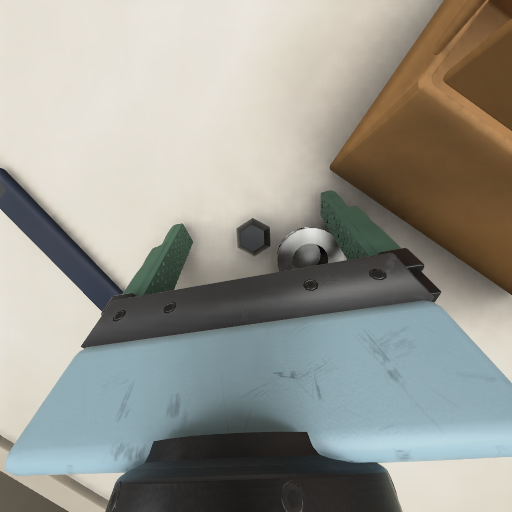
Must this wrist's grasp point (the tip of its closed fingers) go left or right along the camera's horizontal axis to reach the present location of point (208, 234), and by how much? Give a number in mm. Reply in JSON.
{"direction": "left", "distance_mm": 38}

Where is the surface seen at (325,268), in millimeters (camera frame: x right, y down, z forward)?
(24, 4, 64)

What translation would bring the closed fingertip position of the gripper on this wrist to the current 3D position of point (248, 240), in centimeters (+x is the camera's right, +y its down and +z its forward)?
(-0.2, 1.9, -1.3)

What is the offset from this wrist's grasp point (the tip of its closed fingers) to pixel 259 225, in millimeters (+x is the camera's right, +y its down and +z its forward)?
(6, 7, -13)

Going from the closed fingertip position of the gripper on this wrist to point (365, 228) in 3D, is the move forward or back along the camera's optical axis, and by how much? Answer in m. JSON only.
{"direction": "back", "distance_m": 0.056}

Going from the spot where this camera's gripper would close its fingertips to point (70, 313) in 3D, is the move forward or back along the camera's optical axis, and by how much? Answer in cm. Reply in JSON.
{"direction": "forward", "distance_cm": 4.0}

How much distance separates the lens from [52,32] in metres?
0.142

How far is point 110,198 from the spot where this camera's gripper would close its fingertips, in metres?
0.128

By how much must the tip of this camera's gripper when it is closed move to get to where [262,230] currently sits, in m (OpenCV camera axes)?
(0.009, 0.011, -0.015)

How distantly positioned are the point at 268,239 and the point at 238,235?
0.076 ft

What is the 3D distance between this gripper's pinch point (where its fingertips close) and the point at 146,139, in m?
0.109

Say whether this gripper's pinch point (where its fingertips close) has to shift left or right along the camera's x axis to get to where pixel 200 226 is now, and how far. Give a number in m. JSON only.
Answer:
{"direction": "left", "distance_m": 0.045}

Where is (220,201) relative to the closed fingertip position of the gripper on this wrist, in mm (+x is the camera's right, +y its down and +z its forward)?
(-26, -16, 5)

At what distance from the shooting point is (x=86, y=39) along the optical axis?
14.1 centimetres

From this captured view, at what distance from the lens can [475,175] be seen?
6.9 cm

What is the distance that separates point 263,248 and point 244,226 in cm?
2.2

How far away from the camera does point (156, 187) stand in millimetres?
157

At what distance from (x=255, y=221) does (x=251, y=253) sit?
2.5 centimetres

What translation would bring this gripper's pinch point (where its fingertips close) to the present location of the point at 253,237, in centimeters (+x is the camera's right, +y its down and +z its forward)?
(0.2, 1.6, -1.3)

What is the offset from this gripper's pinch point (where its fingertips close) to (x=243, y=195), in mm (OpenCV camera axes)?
(-7, -20, 2)
